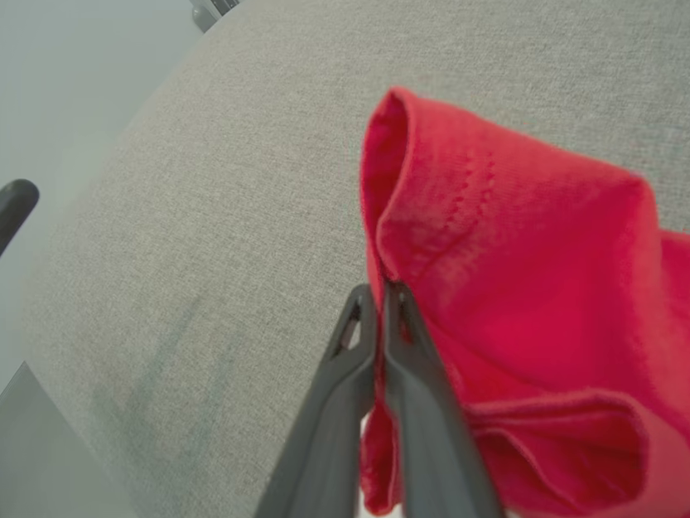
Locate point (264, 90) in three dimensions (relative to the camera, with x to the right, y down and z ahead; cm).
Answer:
(-6.7, -14.1, 34.5)

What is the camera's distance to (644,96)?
18.3 cm

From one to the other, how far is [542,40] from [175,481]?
327 mm

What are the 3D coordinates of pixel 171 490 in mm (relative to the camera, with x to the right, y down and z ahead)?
(-97, 129, 229)

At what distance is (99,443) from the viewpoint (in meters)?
0.278

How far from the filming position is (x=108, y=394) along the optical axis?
0.940ft

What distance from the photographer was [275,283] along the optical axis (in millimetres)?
238

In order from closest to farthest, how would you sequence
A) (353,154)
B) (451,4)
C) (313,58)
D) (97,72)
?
(353,154)
(451,4)
(313,58)
(97,72)

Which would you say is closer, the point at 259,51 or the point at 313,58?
the point at 313,58

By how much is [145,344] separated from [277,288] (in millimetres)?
113

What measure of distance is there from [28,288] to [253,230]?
0.998 ft

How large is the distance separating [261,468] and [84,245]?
294mm

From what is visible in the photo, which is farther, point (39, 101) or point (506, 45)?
point (39, 101)

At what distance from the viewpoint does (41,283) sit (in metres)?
0.405

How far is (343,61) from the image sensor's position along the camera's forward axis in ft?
1.020

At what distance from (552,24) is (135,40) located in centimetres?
89.8

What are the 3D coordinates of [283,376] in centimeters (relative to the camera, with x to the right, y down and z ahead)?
(-3.1, 6.0, 21.0)

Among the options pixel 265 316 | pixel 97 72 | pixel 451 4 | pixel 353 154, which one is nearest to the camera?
pixel 265 316

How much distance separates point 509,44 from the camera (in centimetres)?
24.0

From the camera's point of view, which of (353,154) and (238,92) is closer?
(353,154)

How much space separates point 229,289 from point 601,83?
234 mm

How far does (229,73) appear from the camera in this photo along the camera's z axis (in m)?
0.397

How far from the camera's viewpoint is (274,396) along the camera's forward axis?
20.9 centimetres
